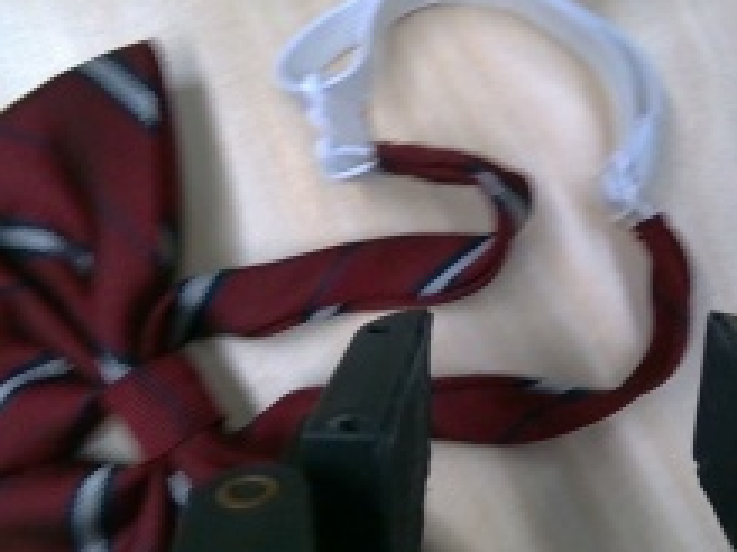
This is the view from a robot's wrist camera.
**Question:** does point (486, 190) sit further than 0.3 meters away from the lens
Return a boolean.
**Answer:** False

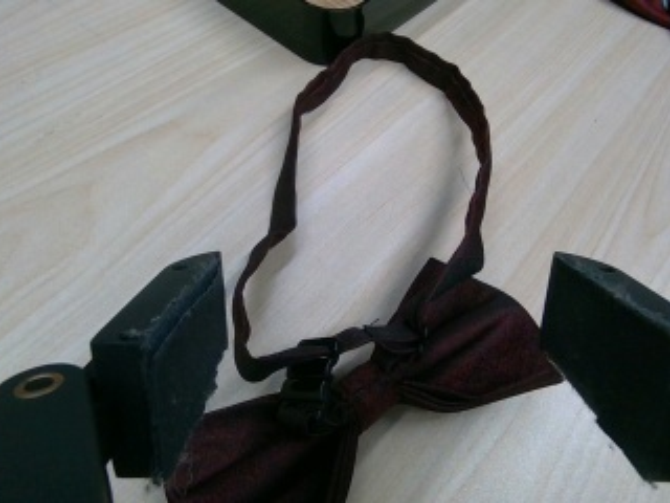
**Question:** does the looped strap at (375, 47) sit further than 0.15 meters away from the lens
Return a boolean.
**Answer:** True

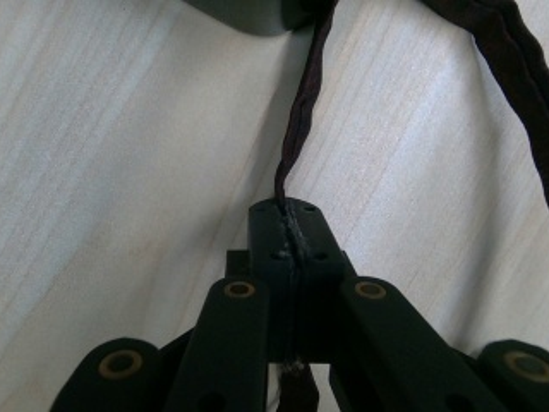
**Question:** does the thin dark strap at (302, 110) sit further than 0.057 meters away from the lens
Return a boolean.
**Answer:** True

